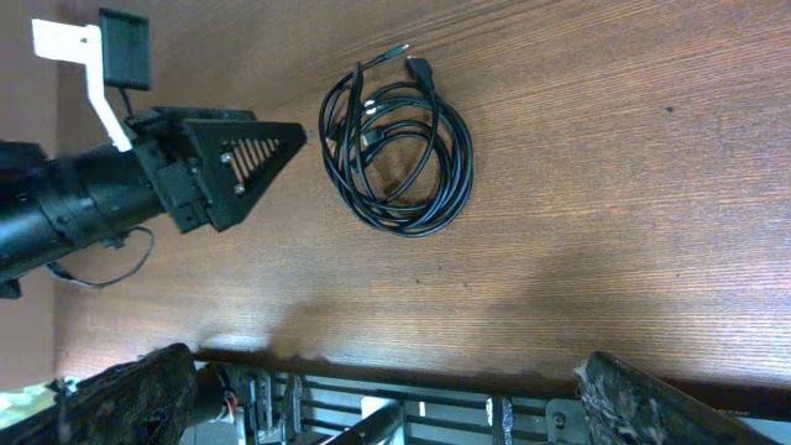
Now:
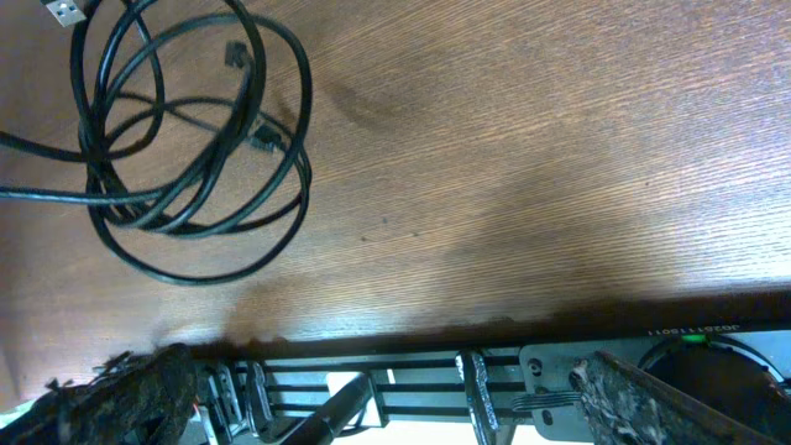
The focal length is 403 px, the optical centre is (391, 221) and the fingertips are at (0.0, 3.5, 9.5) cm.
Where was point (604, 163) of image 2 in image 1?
[642, 252]
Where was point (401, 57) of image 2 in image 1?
[477, 136]
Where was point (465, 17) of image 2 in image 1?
[537, 115]
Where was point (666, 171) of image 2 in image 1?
[695, 267]
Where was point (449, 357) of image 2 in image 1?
[479, 400]
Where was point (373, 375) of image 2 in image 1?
[406, 405]
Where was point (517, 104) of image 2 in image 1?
[572, 191]
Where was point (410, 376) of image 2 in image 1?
[440, 412]
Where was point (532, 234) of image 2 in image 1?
[570, 301]
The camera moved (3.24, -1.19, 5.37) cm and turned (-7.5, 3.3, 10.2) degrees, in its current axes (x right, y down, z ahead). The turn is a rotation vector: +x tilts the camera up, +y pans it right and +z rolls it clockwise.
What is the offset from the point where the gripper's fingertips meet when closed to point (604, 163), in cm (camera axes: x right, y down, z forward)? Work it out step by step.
In image 1: (642, 252)
Lens distortion: small
Corrected for the turn = (642, 252) rotated by (7.5, -3.3, -10.2) degrees = (609, 158)
Disparity in x = 609 - 604 = 5 px, too small to triangulate
Depth ≈ 25.6 cm
Right of the camera ≈ 13.7 cm
Down from the camera ≈ -3.7 cm
From the fingertips = (right, down, depth) - fingertips = (13.7, -3.7, 25.6) - (0.0, 3.5, 9.5) = (13.7, -7.2, 16.1) cm
Would the fingertips close on that exact spot? no
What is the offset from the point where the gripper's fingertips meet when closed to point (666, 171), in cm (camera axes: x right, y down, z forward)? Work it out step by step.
In image 1: (695, 267)
Lens distortion: small
Corrected for the turn = (695, 267) rotated by (7.5, -3.3, -10.2) degrees = (659, 163)
Disparity in y = 163 - 171 = -8 px, too small to triangulate
Depth ≈ 24.1 cm
Right of the camera ≈ 16.7 cm
Down from the camera ≈ -3.0 cm
From the fingertips = (right, down, depth) - fingertips = (16.7, -3.0, 24.1) - (0.0, 3.5, 9.5) = (16.7, -6.5, 14.6) cm
Would the fingertips close on that exact spot? no
